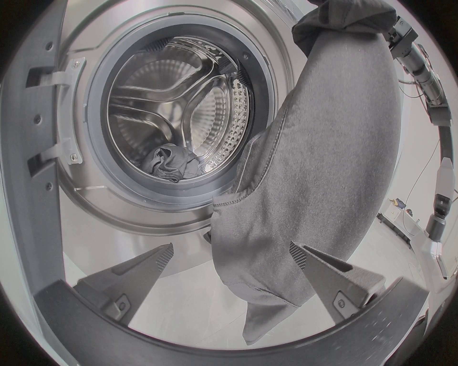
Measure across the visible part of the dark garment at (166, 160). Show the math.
Real size ≈ 15.6 cm
Edges: (147, 154), (198, 170)
Size in pixels = √((198 - 147)² + (170 - 154)²) = 53 px
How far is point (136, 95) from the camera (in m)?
0.280
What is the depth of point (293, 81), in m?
0.220
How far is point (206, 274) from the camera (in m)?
0.383
